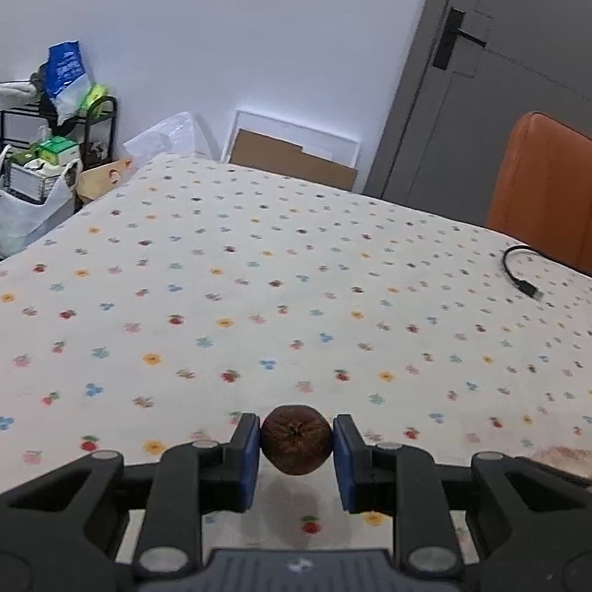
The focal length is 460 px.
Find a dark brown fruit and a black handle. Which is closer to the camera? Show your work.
Dark brown fruit: at (295, 443), depth ≈ 13.4 cm
Black handle: at (452, 25), depth ≈ 124.1 cm
Compare the depths: 13.4 < 124.1
Closer to the camera: dark brown fruit
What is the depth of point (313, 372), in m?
0.222
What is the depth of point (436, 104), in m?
1.402
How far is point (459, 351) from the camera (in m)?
0.269
